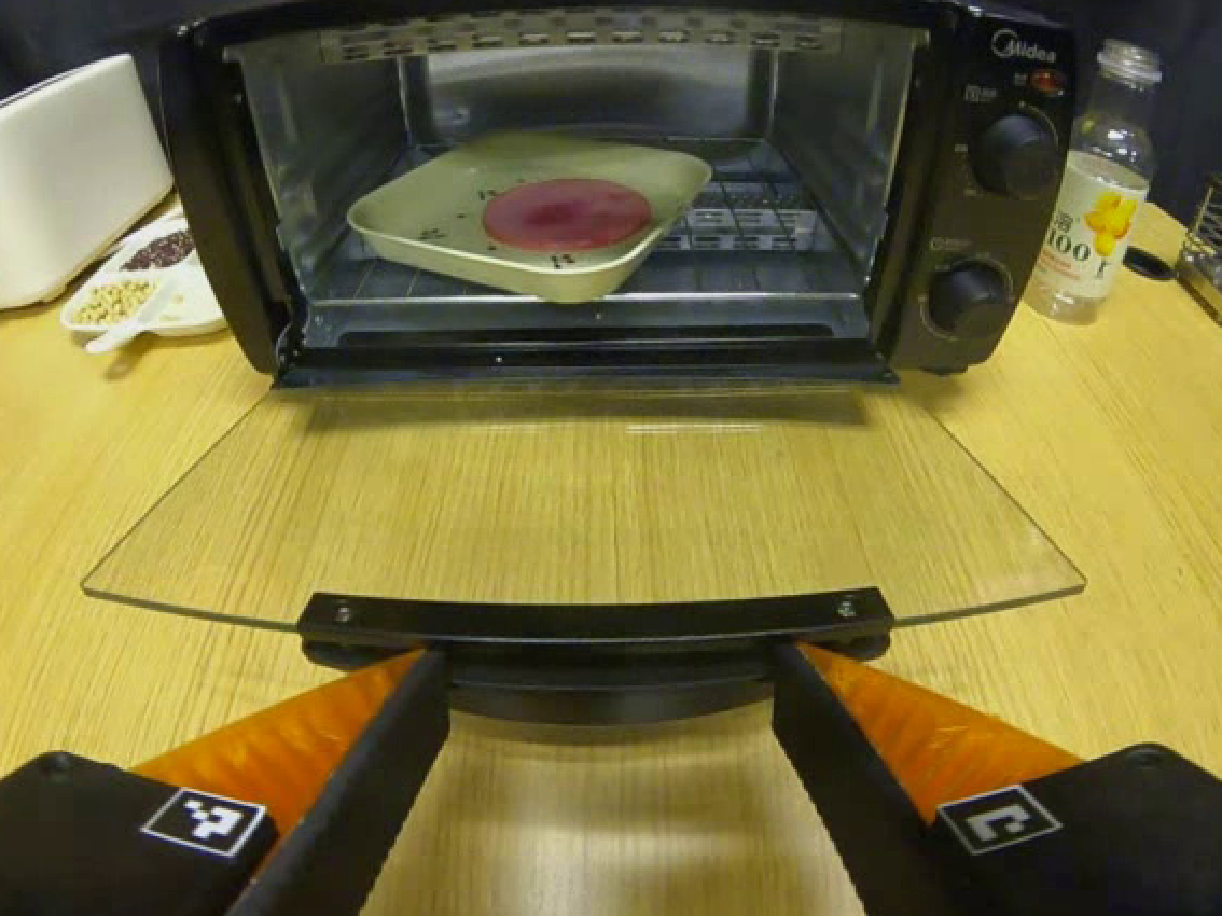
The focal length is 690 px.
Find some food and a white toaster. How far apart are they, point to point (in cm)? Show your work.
Food: at (563, 212), depth: about 31.1 cm
White toaster: at (46, 175), depth: about 33.8 cm
Difference across the image: about 37.9 cm
Depth difference = 33.8 - 31.1 = 2.7 cm
Straight-line distance = sqrt(difference across the image^2 + depth difference^2) = sqrt(37.9^2 + 2.7^2) = 38.0 cm
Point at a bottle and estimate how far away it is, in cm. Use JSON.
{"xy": [1108, 154], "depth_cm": 27.4}
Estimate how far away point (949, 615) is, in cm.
20.3
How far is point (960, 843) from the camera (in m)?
0.058
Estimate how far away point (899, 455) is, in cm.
26.6
